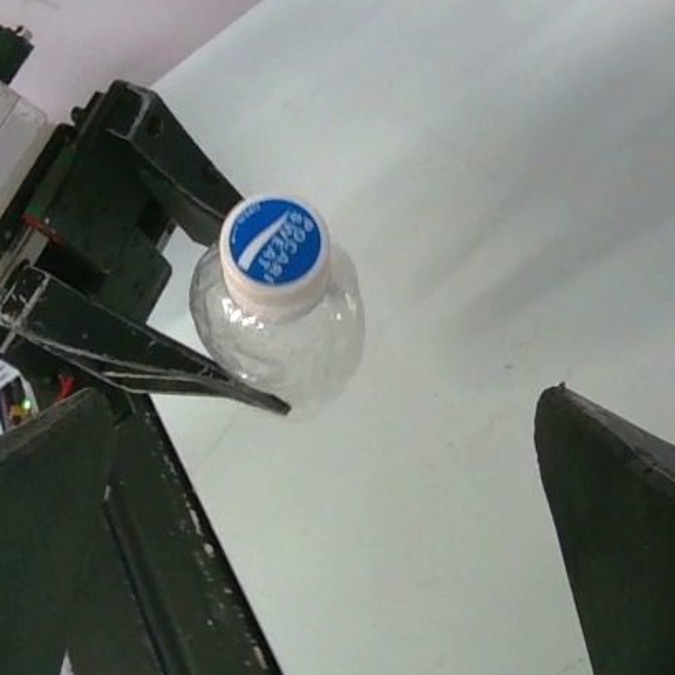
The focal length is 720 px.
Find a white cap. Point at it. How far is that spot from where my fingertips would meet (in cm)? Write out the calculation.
Where the fingertips would meet: pixel (321, 400), depth ≈ 14.9 cm
White cap: pixel (276, 259), depth ≈ 18.7 cm
Forward = object depth - fingertip depth = 18.7 - 14.9 = 3.8 cm
Right of the fingertips ≈ -1.2 cm
Down from the fingertips ≈ -3.2 cm
Total distance = √(forward² + right² + down²) = √(3.8² + (-1.2)² + (-3.2)²) = 5.1 cm
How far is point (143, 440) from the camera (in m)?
0.53
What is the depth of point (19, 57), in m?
0.20
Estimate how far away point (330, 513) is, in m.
0.45
